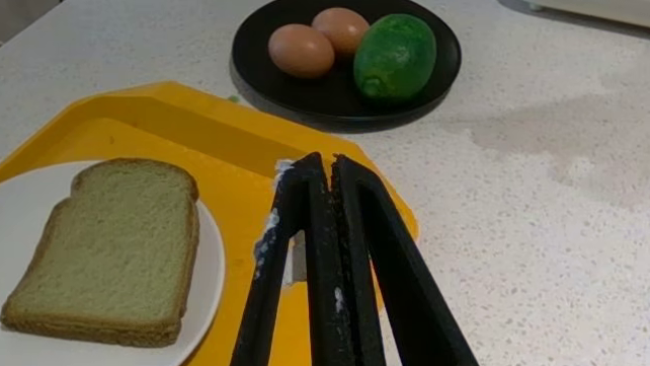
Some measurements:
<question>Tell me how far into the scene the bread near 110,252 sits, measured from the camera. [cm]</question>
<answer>41.3 cm, roughly.</answer>
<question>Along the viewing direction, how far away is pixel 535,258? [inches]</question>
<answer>Approximately 18.3 in.</answer>
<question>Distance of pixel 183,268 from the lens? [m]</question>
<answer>The depth is 0.405 m.</answer>
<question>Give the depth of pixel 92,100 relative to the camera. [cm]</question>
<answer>53.5 cm from the camera.</answer>
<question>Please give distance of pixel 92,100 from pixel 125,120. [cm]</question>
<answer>Just about 3.2 cm.</answer>
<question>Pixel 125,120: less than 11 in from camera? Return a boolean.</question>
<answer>false</answer>
